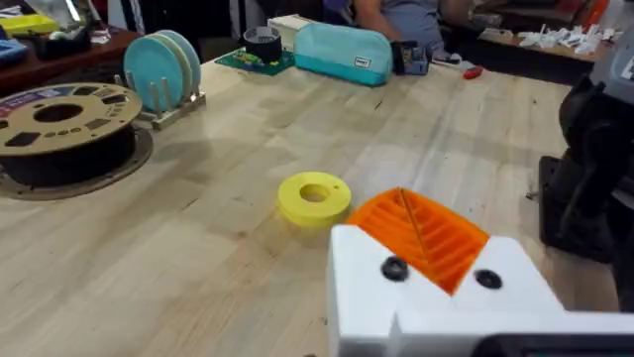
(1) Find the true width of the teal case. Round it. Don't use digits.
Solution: Ten centimetres
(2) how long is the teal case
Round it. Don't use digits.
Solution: Twenty-two centimetres
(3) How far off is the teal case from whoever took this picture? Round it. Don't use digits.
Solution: Seventy-six centimetres
